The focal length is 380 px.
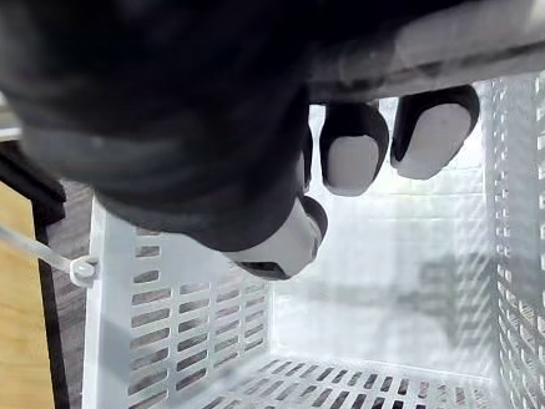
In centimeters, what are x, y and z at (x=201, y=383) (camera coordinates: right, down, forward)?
(-5.7, 14.3, 30.7)

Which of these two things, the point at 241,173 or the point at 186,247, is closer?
the point at 241,173

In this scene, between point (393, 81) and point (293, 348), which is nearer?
point (393, 81)

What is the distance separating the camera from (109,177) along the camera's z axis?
0.06m

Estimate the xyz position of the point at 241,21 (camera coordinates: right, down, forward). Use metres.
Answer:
(-0.004, -0.023, 0.047)

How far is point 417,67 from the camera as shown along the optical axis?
0.207ft

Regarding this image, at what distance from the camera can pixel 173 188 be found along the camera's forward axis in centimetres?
6.1

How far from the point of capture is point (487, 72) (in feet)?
0.20

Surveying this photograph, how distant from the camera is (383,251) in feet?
1.19

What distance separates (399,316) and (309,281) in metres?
0.09

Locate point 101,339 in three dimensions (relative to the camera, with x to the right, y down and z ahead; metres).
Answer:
(-0.109, 0.086, 0.245)

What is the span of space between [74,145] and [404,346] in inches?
14.01

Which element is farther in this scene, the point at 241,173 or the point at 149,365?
the point at 149,365

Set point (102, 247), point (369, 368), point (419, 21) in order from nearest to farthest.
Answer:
point (419, 21) < point (102, 247) < point (369, 368)

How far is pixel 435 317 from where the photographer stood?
1.119ft

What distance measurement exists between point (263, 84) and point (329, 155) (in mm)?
47

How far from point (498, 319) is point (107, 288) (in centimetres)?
31.0

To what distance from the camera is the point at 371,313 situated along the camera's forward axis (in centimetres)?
36.0

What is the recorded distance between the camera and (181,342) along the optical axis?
0.969 ft

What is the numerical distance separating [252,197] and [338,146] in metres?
0.03

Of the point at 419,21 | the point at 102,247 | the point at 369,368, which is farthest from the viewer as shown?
the point at 369,368

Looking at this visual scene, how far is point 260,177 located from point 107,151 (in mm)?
25

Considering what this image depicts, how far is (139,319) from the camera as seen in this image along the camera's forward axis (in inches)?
10.51
